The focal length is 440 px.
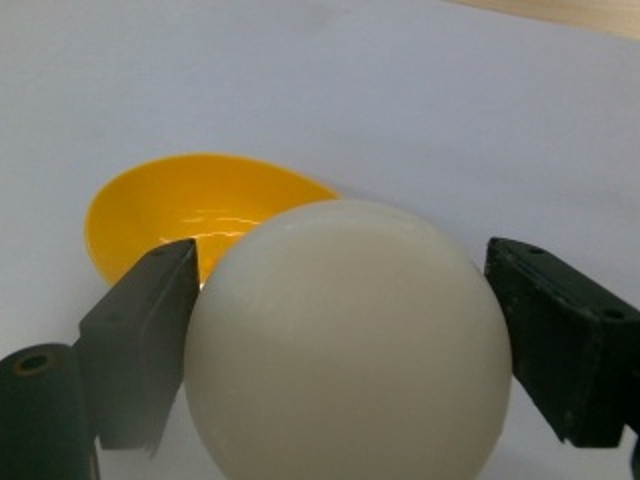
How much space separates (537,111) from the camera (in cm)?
25.0

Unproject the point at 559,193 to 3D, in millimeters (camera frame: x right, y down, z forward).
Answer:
(120, -24, 222)

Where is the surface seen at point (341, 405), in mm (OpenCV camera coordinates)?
(3, 27, 70)

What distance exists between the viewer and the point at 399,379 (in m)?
0.07

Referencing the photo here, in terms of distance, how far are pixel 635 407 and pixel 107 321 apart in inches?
3.15

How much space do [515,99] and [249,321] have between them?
0.24 metres

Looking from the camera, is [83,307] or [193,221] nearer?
[193,221]

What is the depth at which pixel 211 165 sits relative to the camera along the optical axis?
18.2 centimetres

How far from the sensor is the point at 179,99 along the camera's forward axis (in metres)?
0.28

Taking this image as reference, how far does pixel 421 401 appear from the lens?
0.07m

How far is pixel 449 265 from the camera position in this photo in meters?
0.08

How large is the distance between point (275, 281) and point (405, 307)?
0.02 metres

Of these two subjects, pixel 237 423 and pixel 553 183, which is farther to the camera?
pixel 553 183

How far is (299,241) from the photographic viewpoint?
0.258 feet

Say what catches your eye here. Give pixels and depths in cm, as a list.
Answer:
- cream-white ball [349,341]: 7.1 cm

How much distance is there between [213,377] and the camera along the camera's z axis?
7.6cm

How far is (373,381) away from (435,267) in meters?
0.02

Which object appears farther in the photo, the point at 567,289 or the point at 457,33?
the point at 457,33
